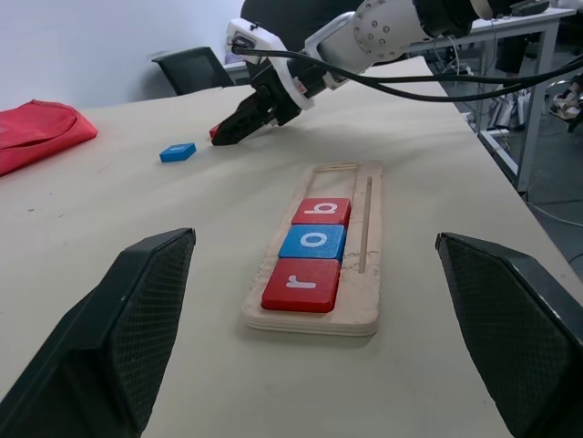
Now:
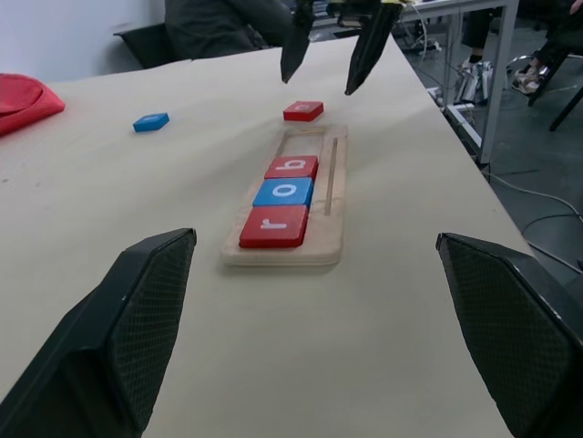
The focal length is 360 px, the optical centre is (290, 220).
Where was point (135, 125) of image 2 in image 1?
[161, 155]
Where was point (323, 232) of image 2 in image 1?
[358, 295]
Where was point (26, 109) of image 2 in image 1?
[59, 137]
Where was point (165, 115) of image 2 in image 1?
[192, 145]
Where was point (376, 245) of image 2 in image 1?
[420, 314]
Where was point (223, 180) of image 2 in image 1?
[247, 221]
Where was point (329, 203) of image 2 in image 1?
[363, 257]
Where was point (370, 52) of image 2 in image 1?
moved
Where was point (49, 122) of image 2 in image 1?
[81, 149]
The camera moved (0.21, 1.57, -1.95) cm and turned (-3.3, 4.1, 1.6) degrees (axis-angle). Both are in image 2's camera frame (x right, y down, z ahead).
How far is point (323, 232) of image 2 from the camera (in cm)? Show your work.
In image 1: (358, 295)
Lens distortion: small
Without the rotation = (358, 295) rotated by (3.3, -4.1, -1.6) degrees = (333, 271)
Shift in y = 271 - 232 = 39 px
Pixels from centre = 271 - 220 = 51 px
Depth = (focal length * move down - pixels from centre * move ahead) / shift = (360 * 1.57 - 51 * (-1.95)) / 39 = (565.2 - (-99.45)) / 39 = 664.65 / 39 = 17.0 cm
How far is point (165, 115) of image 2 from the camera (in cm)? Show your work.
In image 1: (192, 145)
Lens distortion: small
Without the rotation = (192, 145) rotated by (3.3, -4.1, -1.6) degrees = (160, 124)
Shift in y = 124 - 115 = 9 px, too small to triangulate
Depth ~ 37.7 cm
